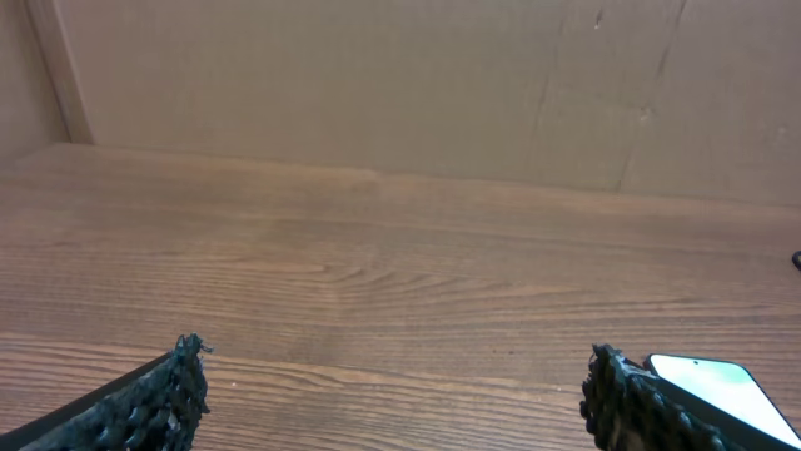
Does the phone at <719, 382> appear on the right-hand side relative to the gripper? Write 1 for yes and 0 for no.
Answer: 1
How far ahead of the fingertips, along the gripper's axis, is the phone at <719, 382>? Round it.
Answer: Estimated 15 centimeters.
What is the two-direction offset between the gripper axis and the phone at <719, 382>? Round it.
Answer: You'd move 24 centimeters right and 17 centimeters down.
